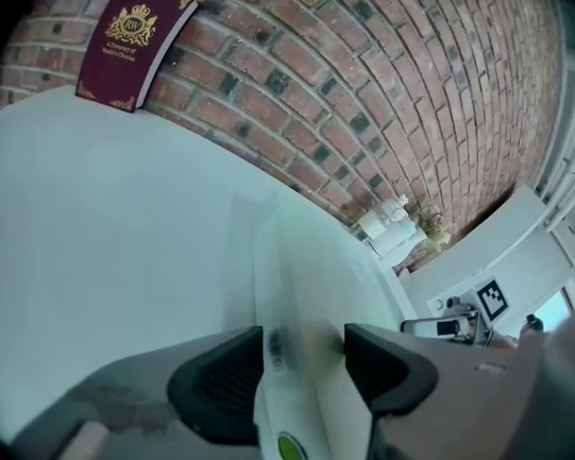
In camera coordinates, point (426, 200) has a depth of 0.523 m.
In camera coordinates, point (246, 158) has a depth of 0.347 m.
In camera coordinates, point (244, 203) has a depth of 0.247 m.
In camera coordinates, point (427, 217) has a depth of 0.468 m.
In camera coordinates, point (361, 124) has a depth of 0.319 m.
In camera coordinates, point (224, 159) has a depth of 0.287 m.
